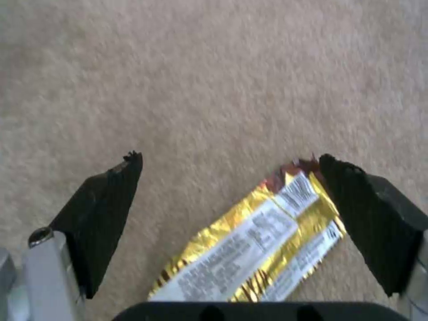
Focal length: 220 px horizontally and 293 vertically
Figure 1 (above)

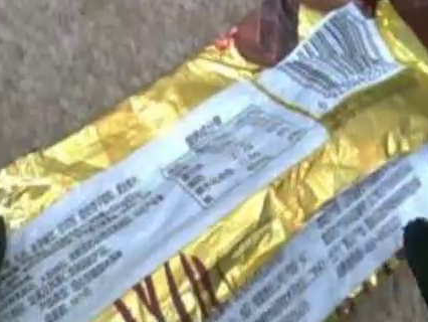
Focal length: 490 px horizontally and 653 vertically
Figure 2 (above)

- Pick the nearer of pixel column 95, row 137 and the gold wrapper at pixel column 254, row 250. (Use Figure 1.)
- The gold wrapper at pixel column 254, row 250
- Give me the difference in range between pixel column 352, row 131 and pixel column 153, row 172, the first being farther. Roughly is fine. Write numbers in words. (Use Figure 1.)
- Five centimetres
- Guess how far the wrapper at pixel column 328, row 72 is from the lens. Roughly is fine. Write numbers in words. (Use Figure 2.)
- Fifteen centimetres
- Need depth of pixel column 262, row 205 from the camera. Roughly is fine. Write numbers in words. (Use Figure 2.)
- Twelve centimetres
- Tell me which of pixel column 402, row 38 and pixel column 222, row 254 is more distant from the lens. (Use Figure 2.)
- Pixel column 402, row 38
